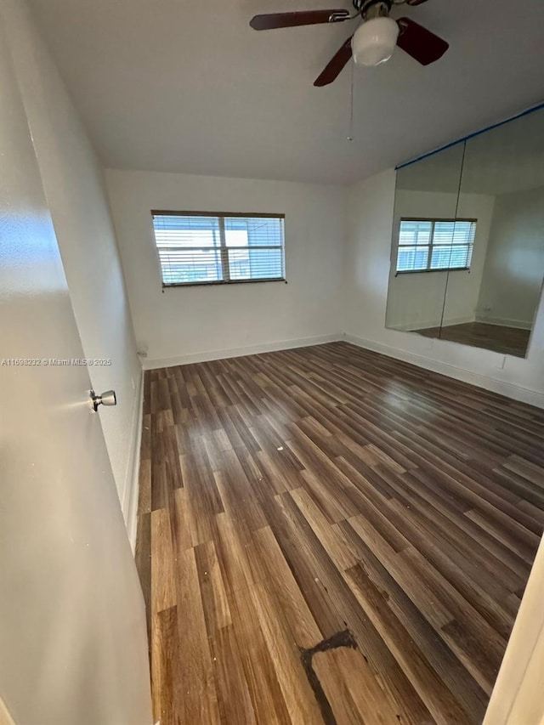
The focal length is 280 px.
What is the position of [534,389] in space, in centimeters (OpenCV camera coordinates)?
(256, 27, 274)

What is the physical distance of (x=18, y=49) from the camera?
1.08 m

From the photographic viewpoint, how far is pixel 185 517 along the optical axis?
1566 mm

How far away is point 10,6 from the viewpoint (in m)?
1.08

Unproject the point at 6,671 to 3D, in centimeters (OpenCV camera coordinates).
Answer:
(-25, 30, 27)

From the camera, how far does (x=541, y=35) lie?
5.44ft

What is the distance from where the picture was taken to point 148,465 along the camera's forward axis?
1.99 m

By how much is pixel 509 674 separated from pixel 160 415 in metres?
2.67

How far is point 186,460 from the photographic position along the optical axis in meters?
2.05

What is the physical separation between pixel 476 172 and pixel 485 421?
2.78m

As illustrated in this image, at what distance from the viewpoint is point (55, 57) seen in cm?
168

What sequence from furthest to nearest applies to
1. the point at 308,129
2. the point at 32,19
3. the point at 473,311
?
the point at 473,311
the point at 308,129
the point at 32,19

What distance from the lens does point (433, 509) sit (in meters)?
1.57

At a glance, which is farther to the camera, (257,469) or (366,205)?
(366,205)

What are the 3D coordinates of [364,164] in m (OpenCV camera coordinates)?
(1.21, -2.59, 3.68)

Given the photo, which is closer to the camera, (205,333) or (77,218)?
(77,218)

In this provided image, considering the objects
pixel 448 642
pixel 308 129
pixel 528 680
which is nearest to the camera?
pixel 528 680

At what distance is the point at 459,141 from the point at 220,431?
3931mm

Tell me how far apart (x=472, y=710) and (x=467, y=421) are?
2.01m

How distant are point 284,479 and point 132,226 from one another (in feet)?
11.9

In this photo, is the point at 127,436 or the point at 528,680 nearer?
the point at 528,680

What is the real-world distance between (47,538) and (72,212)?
5.44ft

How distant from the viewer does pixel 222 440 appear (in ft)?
7.46
